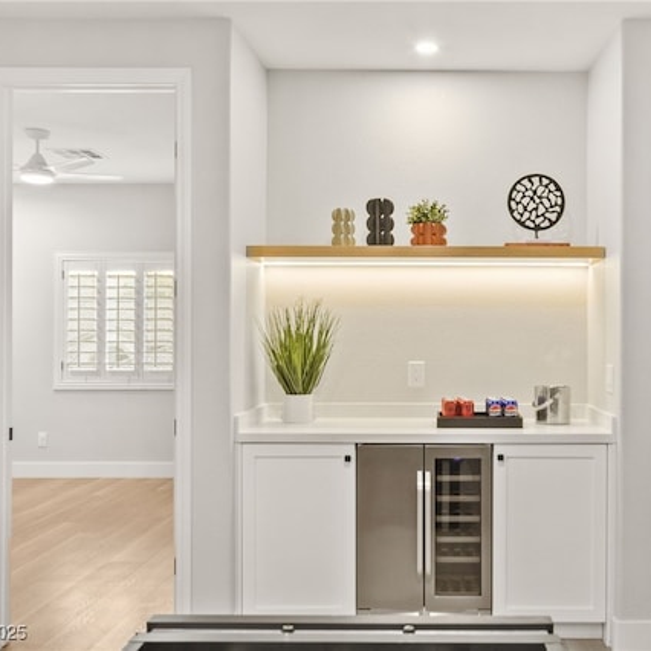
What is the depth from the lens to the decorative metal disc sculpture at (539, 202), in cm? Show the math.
Edge pixels: (536, 173), (536, 239)
True size across the line of sight: about 32.9 cm
Apparent size = 239 - 173 = 66 px
Focal length: about 780 px
Depth = focal length * true size / apparent size = 780 * 32.9 / 66 = 388.8 cm
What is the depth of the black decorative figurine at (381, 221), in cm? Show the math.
Edge pixels: (380, 198), (380, 245)
True size across the line of sight: about 23.3 cm
Apparent size = 245 - 198 = 47 px
Depth = focal length * true size / apparent size = 780 * 23.3 / 47 = 386.7 cm
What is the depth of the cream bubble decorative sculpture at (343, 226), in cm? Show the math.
Edge pixels: (343, 207), (343, 246)
True size across the line of sight: about 18.7 cm
Apparent size = 246 - 207 = 39 px
Depth = focal length * true size / apparent size = 780 * 18.7 / 39 = 374.0 cm
